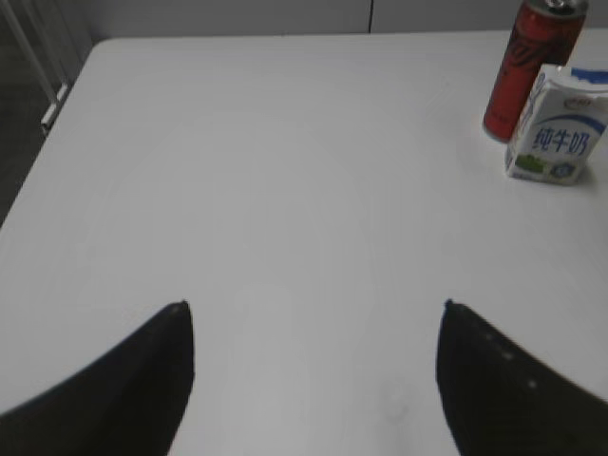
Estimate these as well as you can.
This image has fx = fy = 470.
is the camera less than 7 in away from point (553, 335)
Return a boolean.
false
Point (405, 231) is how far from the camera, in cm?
It's 43.1 cm away.
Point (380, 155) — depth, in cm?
It's roughly 50.3 cm from the lens.
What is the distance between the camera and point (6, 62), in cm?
That's 200.3 cm.
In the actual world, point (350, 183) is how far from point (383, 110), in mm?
131 mm
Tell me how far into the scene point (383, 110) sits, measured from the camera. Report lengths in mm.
It's about 555 mm away.
